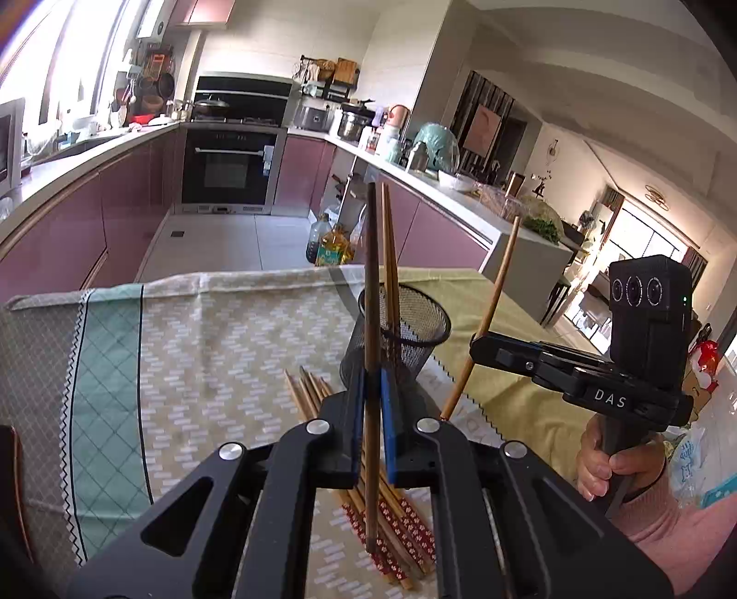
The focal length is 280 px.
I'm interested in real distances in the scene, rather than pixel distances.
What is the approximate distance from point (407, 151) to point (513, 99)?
343.9 centimetres

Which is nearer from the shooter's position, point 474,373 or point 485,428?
point 485,428

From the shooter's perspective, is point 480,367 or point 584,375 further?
point 480,367

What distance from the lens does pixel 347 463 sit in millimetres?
69

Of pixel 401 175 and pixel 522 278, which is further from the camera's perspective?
pixel 401 175

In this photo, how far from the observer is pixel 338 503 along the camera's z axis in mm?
183

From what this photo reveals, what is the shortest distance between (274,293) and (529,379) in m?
0.389

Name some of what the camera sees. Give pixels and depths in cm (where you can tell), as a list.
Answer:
- patterned tablecloth [207,360]: 25.1 cm
- oven [226,171]: 191.1 cm
- dark brown chopstick [371,295]
- black mesh holder [410,323]

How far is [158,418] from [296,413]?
134 mm

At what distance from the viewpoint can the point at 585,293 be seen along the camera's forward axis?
3.715 metres

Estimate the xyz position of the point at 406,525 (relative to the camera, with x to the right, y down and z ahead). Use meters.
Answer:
(0.030, 0.183, 0.174)

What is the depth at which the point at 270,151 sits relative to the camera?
6.437ft

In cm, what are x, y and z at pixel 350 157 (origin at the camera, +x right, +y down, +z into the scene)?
(-13.1, -94.3, 173.4)

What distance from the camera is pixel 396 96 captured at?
5.581ft

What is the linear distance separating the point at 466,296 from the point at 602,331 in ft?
15.116

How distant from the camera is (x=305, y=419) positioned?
0.787ft

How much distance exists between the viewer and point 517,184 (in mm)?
1192

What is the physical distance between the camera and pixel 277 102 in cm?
202.5
